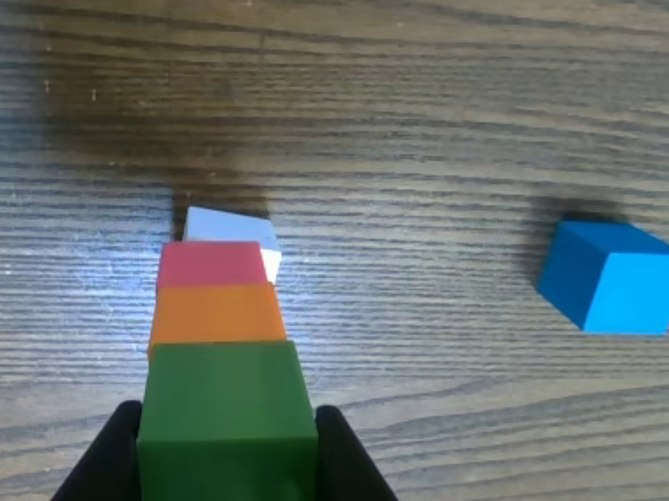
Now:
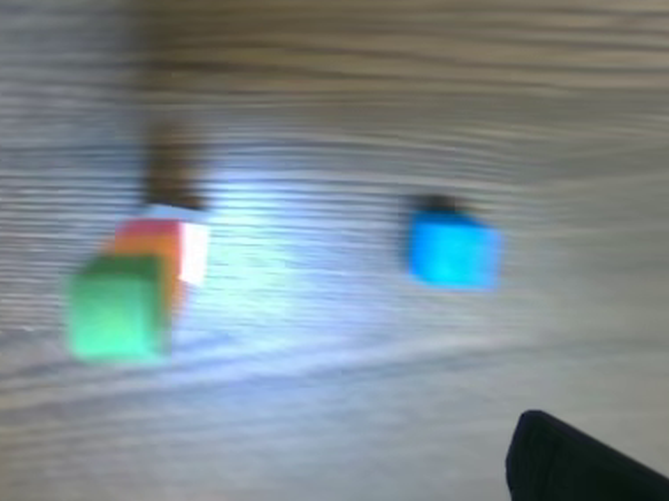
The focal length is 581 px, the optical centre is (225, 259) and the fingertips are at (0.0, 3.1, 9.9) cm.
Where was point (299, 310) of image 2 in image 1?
[392, 350]
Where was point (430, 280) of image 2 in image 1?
[582, 319]
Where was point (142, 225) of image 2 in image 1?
[201, 256]
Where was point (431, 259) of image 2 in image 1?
[598, 296]
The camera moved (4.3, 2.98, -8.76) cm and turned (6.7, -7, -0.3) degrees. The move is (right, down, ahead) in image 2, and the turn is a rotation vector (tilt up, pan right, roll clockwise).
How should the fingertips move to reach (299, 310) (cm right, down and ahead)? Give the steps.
In image 1: (392, 350)
Lens distortion: small
Corrected for the turn = (392, 350) rotated by (-6.7, 7, 0.3) degrees = (477, 428)
Shift in x = 477 - 299 = 178 px
Pixels from centre = 477 - 225 = 252 px
Depth = (focal length · move right - pixels from centre · move ahead) / shift = (581 · 4.3 - 252 · (-8.76)) / 178 = (2498.3 - (-2207.52)) / 178 = 4705.82 / 178 = 26.4 cm
Right of the camera = (x - centre x) · depth / focal length = (299 - 225) · 26.4 / 581 = 3.4 cm
Down from the camera = (y - centre y) · depth / focal length = (310 - 259) · 26.4 / 581 = 2.3 cm
Offset = (right, down, depth) - fingertips = (3.4, 2.3, 26.4) - (0.0, 3.1, 9.9) = (3.4, -0.8, 16.5) cm
Would closing now pinch that exact spot? no
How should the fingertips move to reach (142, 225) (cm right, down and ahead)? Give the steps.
In image 1: (201, 256)
Lens distortion: small
Corrected for the turn = (201, 256) rotated by (-6.7, 7, 0.3) degrees = (272, 324)
Shift in x = 272 - 142 = 130 px
Pixels from centre = 272 - 225 = 47 px
Depth = (focal length · move right - pixels from centre · move ahead) / shift = (581 · 4.3 - 47 · (-8.76)) / 130 = (2498.3 - (-411.72)) / 130 = 2910.02 / 130 = 22.4 cm
Right of the camera = (x - centre x) · depth / focal length = (142 - 225) · 22.4 / 581 = -3.2 cm
Down from the camera = (y - centre y) · depth / focal length = (225 - 259) · 22.4 / 581 = -1.3 cm
Offset = (right, down, depth) - fingertips = (-3.2, -1.3, 22.4) - (0.0, 3.1, 9.9) = (-3.2, -4.4, 12.5) cm
Would closing now pinch that exact spot? no
